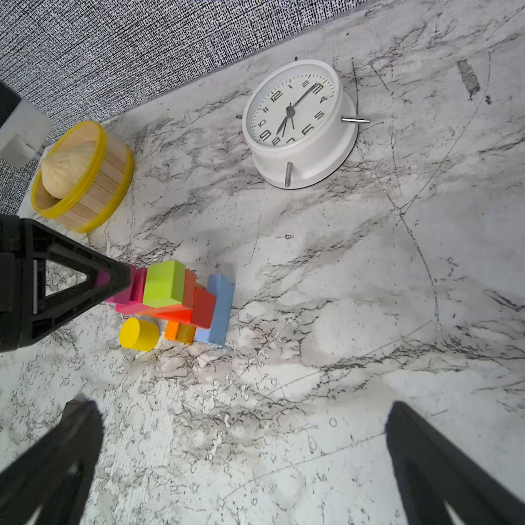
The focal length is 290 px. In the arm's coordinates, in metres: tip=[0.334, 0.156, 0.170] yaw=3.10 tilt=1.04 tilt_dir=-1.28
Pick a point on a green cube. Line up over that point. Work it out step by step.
Green cube: pixel (163, 283)
Going straight down, the gripper lands at: (344, 418)
Error right in the image ~ -0.106 m
Error up in the image ~ 0.088 m
Image right, in the arm's axes = (cos(yaw), sin(yaw)) = (cos(3.10), sin(3.10)) = (-0.999, 0.042)
Image up, in the arm's axes = (-sin(yaw), cos(yaw)) = (-0.042, -0.999)
Move = error right * image right + error up * image up = -0.106 * (-0.999, 0.042) + 0.088 * (-0.042, -0.999) = (0.102, -0.092) m
Goal = tip + move = (0.334, 0.156) + (0.102, -0.092) = (0.436, 0.064) m
Length of the move = sqrt(0.102**2 + (-0.092)**2) = 0.137 m
Lined up already (within 0.02 m)? 0.137 >= 0.02, so no
